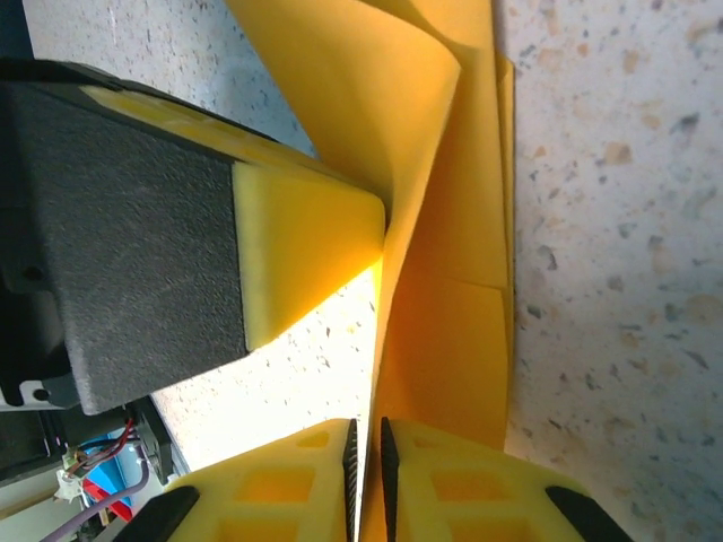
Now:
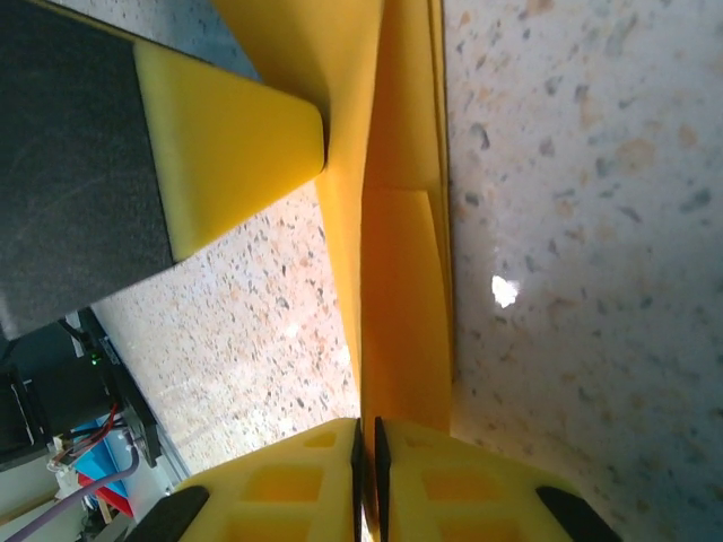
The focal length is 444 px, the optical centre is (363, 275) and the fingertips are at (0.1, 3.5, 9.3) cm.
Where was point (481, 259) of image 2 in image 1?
[540, 364]
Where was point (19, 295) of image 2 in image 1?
[102, 377]
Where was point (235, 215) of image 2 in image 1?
[304, 306]
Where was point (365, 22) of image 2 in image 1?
[429, 134]
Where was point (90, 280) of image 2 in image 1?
[168, 366]
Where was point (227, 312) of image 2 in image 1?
[262, 357]
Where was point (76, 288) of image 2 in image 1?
[154, 373]
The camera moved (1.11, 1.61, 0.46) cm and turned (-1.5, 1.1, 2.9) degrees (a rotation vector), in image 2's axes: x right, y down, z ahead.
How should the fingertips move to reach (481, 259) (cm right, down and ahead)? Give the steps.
Same point in image 1: (540, 364)
Lens distortion: small
Without the rotation = (540, 364) rotated by (1.5, -1.1, -2.9) degrees = (533, 343)
Parallax in y = 343 - 259 = 84 px
Pixels from centre = 343 - 275 = 68 px
Depth = (focal length · move down - pixels from centre · move ahead) / parallax = (444 · 1.61 - 68 · 0.46) / 84 = (714.84 - 31.28) / 84 = 683.56 / 84 = 8.1 cm
Right of the camera = (x - centre x) · depth / focal length = (481 - 363) · 8.1 / 444 = 2.2 cm
Down from the camera = (y - centre y) · depth / focal length = (259 - 275) · 8.1 / 444 = -0.3 cm
Offset = (right, down, depth) - fingertips = (2.2, -0.3, 8.1) - (0.1, 3.5, 9.3) = (2.1, -3.8, -1.2) cm
Is that point where the fingertips would close? no
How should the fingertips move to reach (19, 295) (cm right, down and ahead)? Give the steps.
Same point in image 1: (102, 377)
Lens distortion: small
Without the rotation = (102, 377) rotated by (1.5, -1.1, -2.9) degrees = (97, 379)
Parallax in y = 379 - 295 = 84 px
Pixels from centre = 379 - 275 = 104 px
Depth = (focal length · move down - pixels from centre · move ahead) / parallax = (444 · 1.61 - 104 · 0.46) / 84 = (714.84 - 47.84) / 84 = 667 / 84 = 7.9 cm
Right of the camera = (x - centre x) · depth / focal length = (19 - 363) · 7.9 / 444 = -6.1 cm
Down from the camera = (y - centre y) · depth / focal length = (295 - 275) · 7.9 / 444 = 0.4 cm
Offset = (right, down, depth) - fingertips = (-6.1, 0.4, 7.9) - (0.1, 3.5, 9.3) = (-6.2, -3.1, -1.4) cm
Is that point where the fingertips would close? no
